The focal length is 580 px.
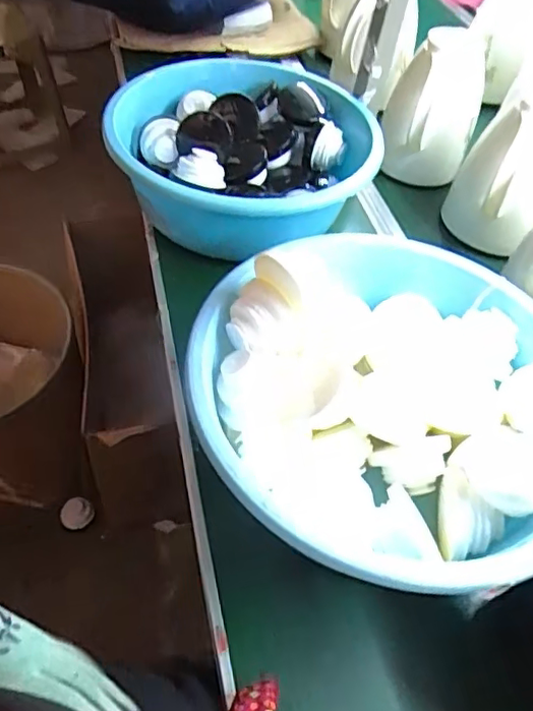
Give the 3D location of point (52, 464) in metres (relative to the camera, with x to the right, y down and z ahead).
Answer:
(-0.448, 0.227, 1.216)

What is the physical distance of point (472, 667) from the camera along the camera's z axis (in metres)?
0.52

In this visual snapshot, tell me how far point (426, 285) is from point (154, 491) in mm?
851

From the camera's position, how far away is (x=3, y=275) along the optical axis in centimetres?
113.3

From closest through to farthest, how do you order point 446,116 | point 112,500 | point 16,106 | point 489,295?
point 489,295, point 446,116, point 112,500, point 16,106

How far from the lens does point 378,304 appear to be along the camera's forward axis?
2.116ft

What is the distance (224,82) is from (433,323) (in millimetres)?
435

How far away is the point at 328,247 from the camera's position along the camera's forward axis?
24.45 inches

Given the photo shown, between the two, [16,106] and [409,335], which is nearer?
[409,335]

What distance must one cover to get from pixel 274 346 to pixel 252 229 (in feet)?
0.68

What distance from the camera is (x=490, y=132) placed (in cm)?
77.2

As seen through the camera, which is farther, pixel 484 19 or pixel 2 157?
pixel 2 157

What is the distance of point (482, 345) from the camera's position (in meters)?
0.60

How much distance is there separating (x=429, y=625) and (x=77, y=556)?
925 mm

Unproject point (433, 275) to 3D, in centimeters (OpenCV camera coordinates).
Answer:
(17.9, -8.7, 62.7)

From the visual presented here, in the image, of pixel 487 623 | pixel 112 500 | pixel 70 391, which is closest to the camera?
pixel 487 623

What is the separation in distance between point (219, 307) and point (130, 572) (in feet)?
3.00

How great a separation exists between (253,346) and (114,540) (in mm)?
891

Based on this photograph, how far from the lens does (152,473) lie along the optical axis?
4.134 ft

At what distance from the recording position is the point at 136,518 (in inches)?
50.37

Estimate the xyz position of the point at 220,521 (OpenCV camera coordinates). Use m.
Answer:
(-0.042, 0.148, 0.529)

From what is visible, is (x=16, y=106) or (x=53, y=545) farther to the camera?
(x=16, y=106)

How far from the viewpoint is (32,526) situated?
123.9 cm
